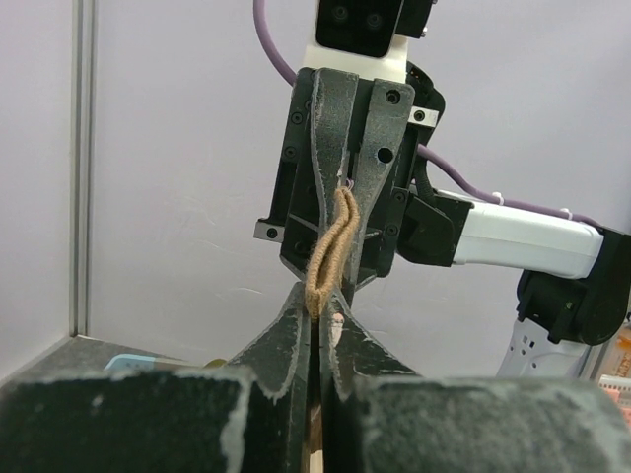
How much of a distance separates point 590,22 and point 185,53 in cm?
67.4

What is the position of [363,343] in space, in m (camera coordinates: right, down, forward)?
(0.010, 0.023, 0.090)

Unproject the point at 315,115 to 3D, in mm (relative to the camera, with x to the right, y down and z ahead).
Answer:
(0, -58, 203)

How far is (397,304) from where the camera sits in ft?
2.688

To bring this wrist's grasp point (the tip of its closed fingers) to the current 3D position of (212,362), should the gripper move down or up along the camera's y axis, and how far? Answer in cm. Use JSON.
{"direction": "down", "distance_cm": 23.1}

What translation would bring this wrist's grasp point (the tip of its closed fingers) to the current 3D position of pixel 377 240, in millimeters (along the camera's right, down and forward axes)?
(32, -17, 75)

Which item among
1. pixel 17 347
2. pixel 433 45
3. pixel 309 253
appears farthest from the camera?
pixel 17 347

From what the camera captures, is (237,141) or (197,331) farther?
(197,331)

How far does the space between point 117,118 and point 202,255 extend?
0.996ft

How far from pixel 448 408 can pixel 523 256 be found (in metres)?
0.403

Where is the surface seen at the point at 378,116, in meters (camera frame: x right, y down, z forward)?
(0.030, -0.058, 0.205)

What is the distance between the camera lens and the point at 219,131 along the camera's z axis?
787 mm

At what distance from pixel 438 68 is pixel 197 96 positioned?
426mm

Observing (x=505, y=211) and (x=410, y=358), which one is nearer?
(x=505, y=211)

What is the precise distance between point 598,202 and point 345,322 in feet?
2.612

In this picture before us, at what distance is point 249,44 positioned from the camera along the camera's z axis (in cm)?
74.2

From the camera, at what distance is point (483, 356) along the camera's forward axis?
82.6 centimetres

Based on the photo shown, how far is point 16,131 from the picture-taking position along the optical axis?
685mm

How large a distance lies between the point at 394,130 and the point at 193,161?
0.667 meters

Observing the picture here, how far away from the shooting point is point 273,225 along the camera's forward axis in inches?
9.34

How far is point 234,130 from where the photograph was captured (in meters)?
0.783

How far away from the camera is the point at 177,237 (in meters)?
0.851

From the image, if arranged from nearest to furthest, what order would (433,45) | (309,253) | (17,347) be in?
(309,253)
(433,45)
(17,347)

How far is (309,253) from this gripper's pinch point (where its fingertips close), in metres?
0.069

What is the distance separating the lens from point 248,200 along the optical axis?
811 mm

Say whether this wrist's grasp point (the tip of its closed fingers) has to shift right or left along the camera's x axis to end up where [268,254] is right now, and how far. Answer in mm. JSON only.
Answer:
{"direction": "left", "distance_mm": 91}

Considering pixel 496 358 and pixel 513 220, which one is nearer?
pixel 513 220
